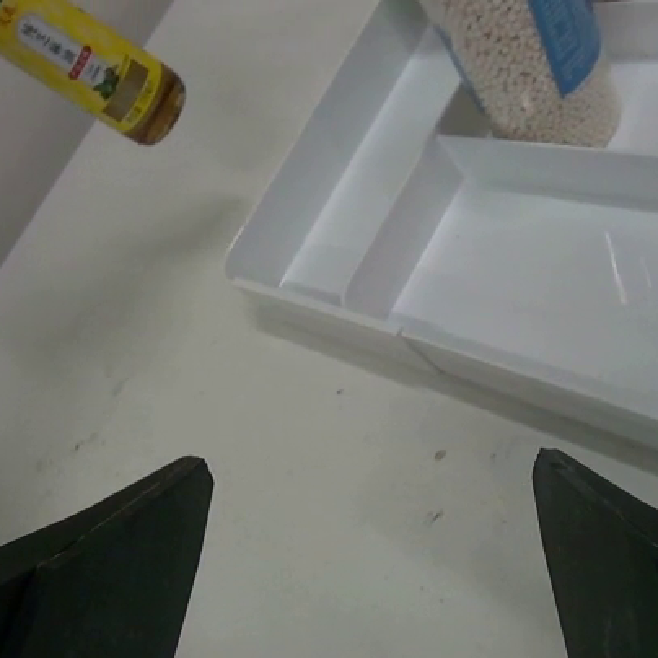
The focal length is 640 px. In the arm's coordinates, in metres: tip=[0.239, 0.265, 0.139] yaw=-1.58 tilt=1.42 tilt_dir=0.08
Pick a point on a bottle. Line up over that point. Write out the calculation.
Bottle: pixel (33, 26)
Spot straight below the gripper: (542, 573)
Error right in the image ≈ -0.147 m
Error up in the image ≈ 0.226 m
Image right, in the arm's axes = (cos(yaw), sin(yaw)) = (cos(-1.58), sin(-1.58)) = (-0.009, -1.000)
Image up, in the arm's axes = (-sin(yaw), cos(yaw)) = (1.000, -0.009)
Move = error right * image right + error up * image up = -0.147 * (-0.009, -1.000) + 0.226 * (1.000, -0.009) = (0.227, 0.145) m
Goal = tip + move = (0.239, 0.265) + (0.227, 0.145) = (0.466, 0.410) m
Distance to move = sqrt(0.227^2 + 0.145^2) = 0.269 m
Lined up to begin with (within 0.02 m)? 0.269 >= 0.02, so no
